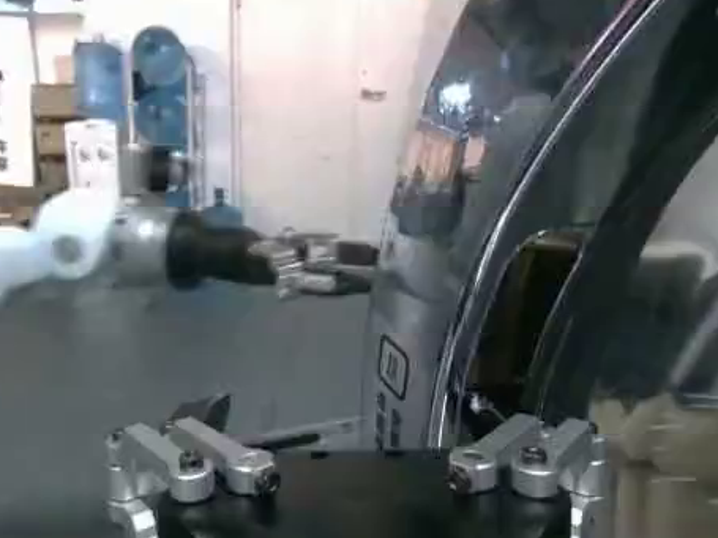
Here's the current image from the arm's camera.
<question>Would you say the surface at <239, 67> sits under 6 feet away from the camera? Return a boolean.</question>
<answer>false</answer>
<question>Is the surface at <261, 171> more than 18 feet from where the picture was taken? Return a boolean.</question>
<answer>false</answer>
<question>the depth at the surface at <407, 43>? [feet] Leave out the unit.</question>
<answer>10.1</answer>
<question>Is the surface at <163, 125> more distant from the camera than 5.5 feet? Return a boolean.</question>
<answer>true</answer>
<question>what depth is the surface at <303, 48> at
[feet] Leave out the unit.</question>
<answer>10.1</answer>
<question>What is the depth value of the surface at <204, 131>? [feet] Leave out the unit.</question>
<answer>10.1</answer>
